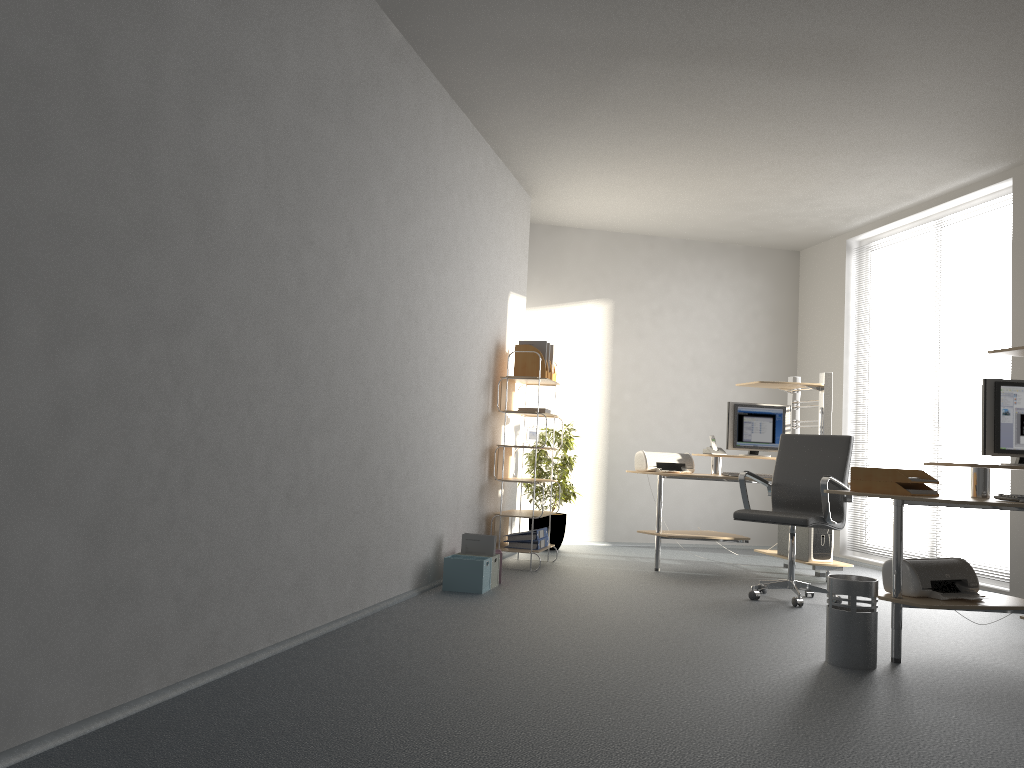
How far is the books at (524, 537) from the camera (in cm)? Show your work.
Edges: (507, 544), (549, 536)
True size: about 31.9 cm
Size in pixels = sqrt((549 - 507)^2 + (544 - 536)^2) = 43 px
Focal length: about 890 px
Depth = focal length * true size / size in pixels = 890 * 31.9 / 43 = 660.3 cm
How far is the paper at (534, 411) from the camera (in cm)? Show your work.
Edges: (517, 410), (551, 411)
True size: about 26.0 cm
Size in pixels = sqrt((551 - 517)^2 + (411 - 410)^2) = 34 px
Depth = focal length * true size / size in pixels = 890 * 26.0 / 34 = 680.6 cm
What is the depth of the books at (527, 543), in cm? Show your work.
Edges: (506, 541), (548, 544)
True size: about 32.0 cm
Size in pixels = sqrt((548 - 506)^2 + (544 - 541)^2) = 42 px
Depth = focal length * true size / size in pixels = 890 * 32.0 / 42 = 678.1 cm
